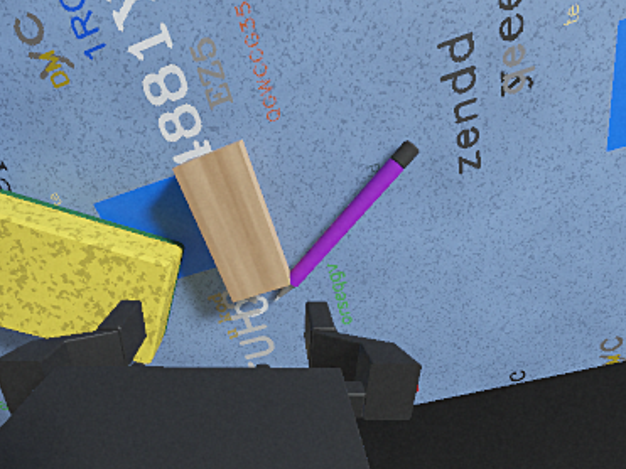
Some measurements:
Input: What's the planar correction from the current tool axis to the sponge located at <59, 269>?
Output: Left: 0.096 m; up: 0.002 m.
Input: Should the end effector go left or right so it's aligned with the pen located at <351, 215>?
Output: Right.
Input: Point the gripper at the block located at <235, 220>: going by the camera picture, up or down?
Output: Up.
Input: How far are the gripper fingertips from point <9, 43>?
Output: 0.177 m.
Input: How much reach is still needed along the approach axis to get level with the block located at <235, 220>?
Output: 0.060 m.
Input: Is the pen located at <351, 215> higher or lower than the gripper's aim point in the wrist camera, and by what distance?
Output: Up: 0.027 m.
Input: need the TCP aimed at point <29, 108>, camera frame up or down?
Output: Up.
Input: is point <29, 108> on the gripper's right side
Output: No.
